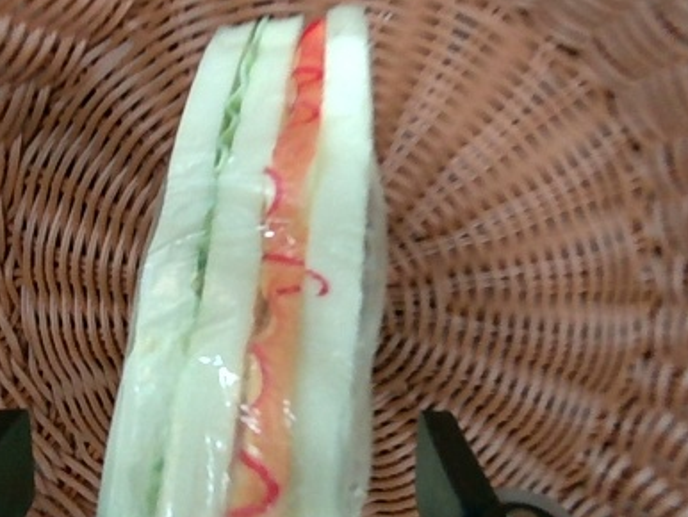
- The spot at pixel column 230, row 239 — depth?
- 15.1 centimetres
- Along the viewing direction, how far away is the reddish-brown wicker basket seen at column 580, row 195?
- 22.0 centimetres
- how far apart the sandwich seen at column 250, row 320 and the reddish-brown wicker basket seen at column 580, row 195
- 12.6 centimetres
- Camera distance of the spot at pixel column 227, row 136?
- 16.8 centimetres
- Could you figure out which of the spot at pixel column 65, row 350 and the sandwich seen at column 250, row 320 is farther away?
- The spot at pixel column 65, row 350
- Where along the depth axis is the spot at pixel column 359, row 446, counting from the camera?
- 15.3 centimetres
